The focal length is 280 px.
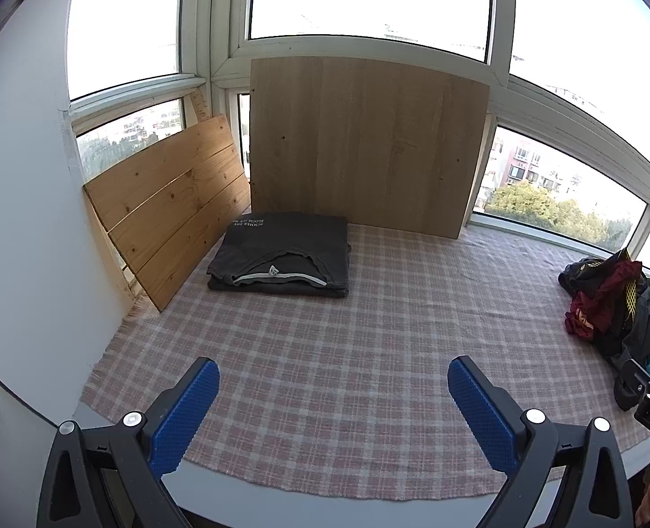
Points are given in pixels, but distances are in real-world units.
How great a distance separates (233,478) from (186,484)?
69 millimetres

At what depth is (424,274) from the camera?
1.835 ft

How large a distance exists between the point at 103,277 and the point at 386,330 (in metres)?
0.517

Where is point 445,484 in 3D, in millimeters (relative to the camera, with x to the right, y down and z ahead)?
(151, 278, 242)

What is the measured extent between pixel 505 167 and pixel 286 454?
856 mm

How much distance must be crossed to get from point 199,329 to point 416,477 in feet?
1.324

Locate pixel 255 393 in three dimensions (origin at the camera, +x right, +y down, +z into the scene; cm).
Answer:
(-9.9, 18.0, 35.0)

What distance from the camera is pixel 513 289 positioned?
0.526 m

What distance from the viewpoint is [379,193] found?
0.649 m

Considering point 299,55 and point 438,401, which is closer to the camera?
point 438,401

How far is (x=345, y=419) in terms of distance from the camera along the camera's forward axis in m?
0.324

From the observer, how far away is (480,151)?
0.583m

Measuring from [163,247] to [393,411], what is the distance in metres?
0.487

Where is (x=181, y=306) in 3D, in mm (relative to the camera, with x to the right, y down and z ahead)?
(-271, 77, 470)

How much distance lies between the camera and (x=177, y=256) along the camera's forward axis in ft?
1.662

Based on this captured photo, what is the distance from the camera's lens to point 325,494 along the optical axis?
9.63 inches

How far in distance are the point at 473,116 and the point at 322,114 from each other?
0.349 m

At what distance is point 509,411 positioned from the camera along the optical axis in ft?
0.205

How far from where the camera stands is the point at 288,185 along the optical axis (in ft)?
2.218

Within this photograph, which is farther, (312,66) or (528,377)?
(312,66)

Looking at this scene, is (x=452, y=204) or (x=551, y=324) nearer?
(x=551, y=324)
